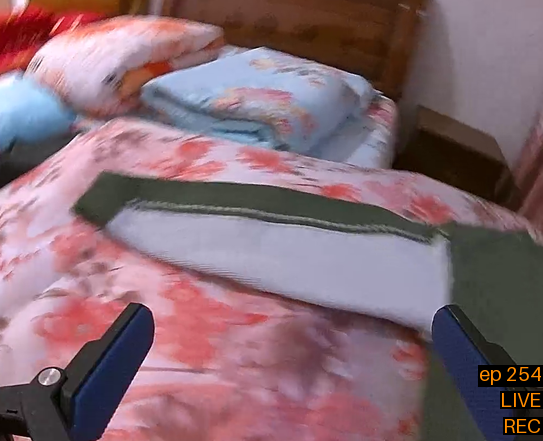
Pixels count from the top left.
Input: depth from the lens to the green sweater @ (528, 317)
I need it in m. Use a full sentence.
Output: The camera sees the green sweater @ (528, 317) at a depth of 0.245 m.
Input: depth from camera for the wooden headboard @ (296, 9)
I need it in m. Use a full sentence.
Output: The wooden headboard @ (296, 9) lies at roughly 1.451 m from the camera.
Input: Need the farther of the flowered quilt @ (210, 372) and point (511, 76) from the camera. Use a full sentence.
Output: Of the flowered quilt @ (210, 372) and point (511, 76), the more remote from the camera is point (511, 76).
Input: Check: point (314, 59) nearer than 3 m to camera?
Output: Yep.
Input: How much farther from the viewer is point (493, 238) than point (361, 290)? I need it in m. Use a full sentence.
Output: The depth gap between point (361, 290) and the farther point (493, 238) is 0.079 m.
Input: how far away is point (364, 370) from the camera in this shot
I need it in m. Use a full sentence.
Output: Seen from the camera, point (364, 370) lies at a depth of 0.211 m.
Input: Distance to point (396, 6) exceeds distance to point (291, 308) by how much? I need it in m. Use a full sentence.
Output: Point (396, 6) is more remote from the camera than point (291, 308) by 1.030 m.
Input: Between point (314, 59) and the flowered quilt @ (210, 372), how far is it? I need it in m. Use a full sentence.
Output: distance from the flowered quilt @ (210, 372) to point (314, 59) is roughly 1.633 m
